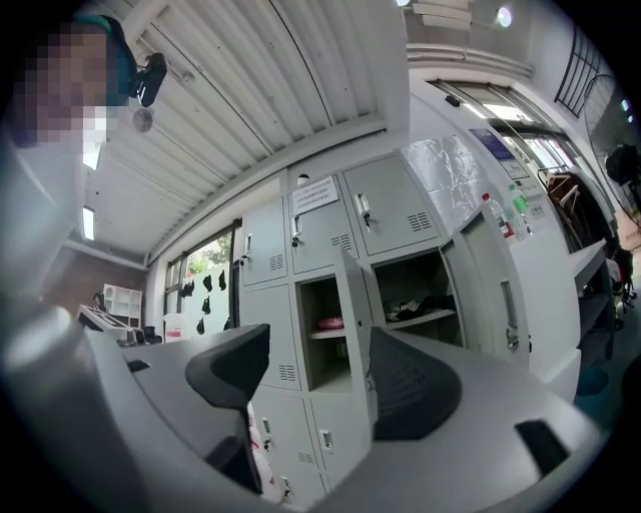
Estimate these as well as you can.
Input: Can you tell how far the spot at 264,157 is from the camera? Roughly is fine.
Output: 61 inches
Input: What's the depth to the spot at 440,208? Roughly is fine.
Output: 20 inches
Input: Which is farther away in this picture, the spot at 248,345 or the spot at 331,208?
Output: the spot at 331,208
Input: what is distance between the spot at 237,177 and the spot at 440,208
Roughly is fine.
Output: 80 inches
Input: Is the spot at 237,177 more in the foreground than the spot at 373,117? (Y/N)
Output: N
Input: Please report the distance between the lens and the spot at 308,286. Roughly is fine.
Output: 26 inches
Input: how far apart the spot at 373,117 and the spot at 248,345
Roughly is fine.
Output: 73 inches
Input: Checking: how far is the spot at 308,286 from the spot at 331,208? Roughly is fine.
Output: 14 inches
